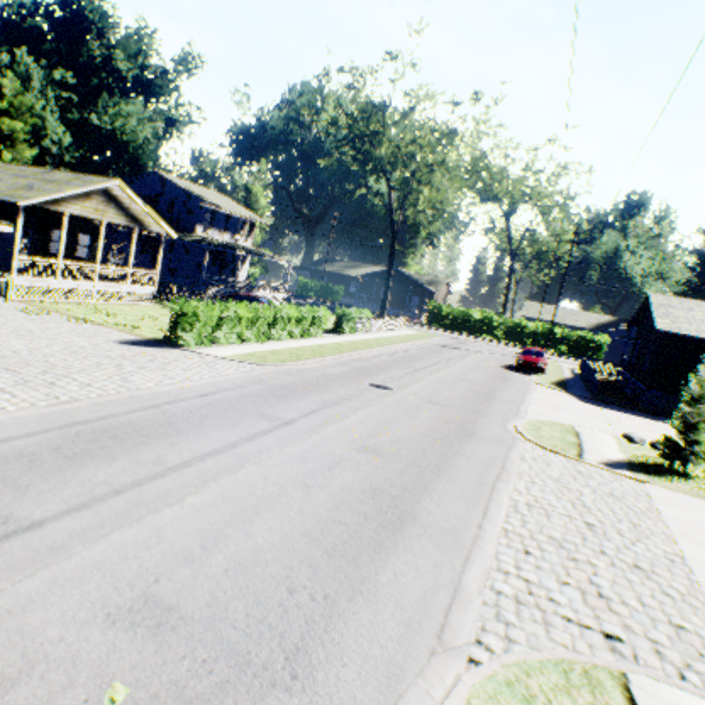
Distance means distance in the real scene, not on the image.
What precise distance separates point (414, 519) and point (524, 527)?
2.29m

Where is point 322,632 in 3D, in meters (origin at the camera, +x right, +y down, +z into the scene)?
(-0.37, 3.19, 6.21)

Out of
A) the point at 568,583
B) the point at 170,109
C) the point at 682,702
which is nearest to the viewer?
the point at 682,702

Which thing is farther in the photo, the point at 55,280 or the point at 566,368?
the point at 566,368

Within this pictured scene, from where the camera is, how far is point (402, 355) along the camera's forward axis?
34019 millimetres

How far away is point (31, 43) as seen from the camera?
54.2 m

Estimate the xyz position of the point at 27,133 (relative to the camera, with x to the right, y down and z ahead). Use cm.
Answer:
(-3176, -2140, 4974)

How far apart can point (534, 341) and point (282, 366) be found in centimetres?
5011

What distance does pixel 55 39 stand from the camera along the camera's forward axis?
5515 centimetres

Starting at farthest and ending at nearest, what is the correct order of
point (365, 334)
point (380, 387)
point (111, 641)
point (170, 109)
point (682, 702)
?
point (170, 109) → point (365, 334) → point (380, 387) → point (682, 702) → point (111, 641)

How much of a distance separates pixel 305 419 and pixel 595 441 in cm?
1094

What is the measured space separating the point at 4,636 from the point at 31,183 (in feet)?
88.1

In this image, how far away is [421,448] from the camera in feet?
47.5

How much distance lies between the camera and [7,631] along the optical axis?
5.04 m

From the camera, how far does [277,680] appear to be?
17.6 ft

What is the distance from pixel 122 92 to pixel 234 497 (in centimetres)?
6327

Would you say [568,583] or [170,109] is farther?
[170,109]

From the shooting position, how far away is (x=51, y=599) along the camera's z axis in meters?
5.62

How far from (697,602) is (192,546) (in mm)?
8039

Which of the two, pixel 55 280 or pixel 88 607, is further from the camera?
pixel 55 280

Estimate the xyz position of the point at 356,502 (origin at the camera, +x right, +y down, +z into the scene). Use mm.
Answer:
(29, 2750, 10040)

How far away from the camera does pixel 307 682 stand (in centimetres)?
544

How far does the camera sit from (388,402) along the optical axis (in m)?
19.3
